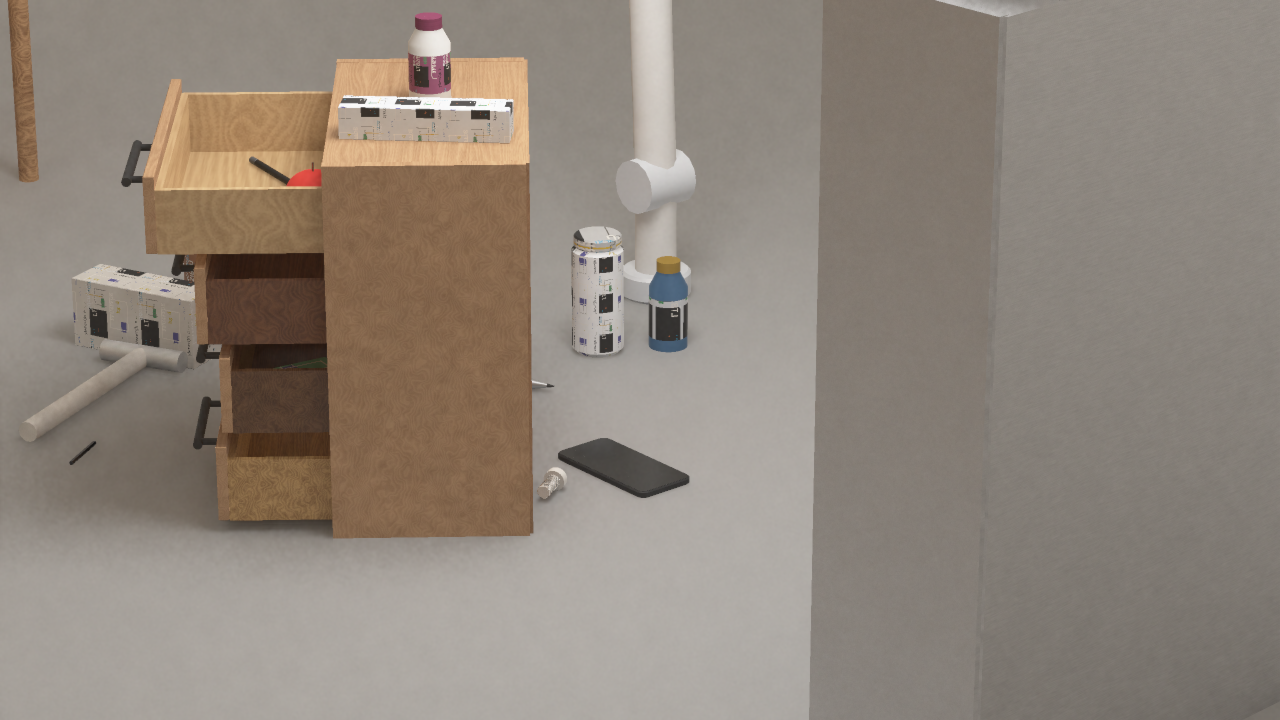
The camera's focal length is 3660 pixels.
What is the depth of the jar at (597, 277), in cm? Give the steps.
Real size ≈ 16.2 cm
Edge pixels: (597, 226), (597, 356)
Size in the image = 356 - 226 = 130 px
Distance = focal length * real size / size in the image = 3660 * 16.2 / 130 = 456.1 cm
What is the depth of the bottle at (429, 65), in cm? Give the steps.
Real size ≈ 9.5 cm
Edge pixels: (429, 12), (429, 97)
Size in the image = 97 - 12 = 85 px
Distance = focal length * real size / size in the image = 3660 * 9.5 / 85 = 409.1 cm
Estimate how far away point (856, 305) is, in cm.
328.6
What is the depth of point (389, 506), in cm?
401.7
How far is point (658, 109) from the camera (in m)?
4.644
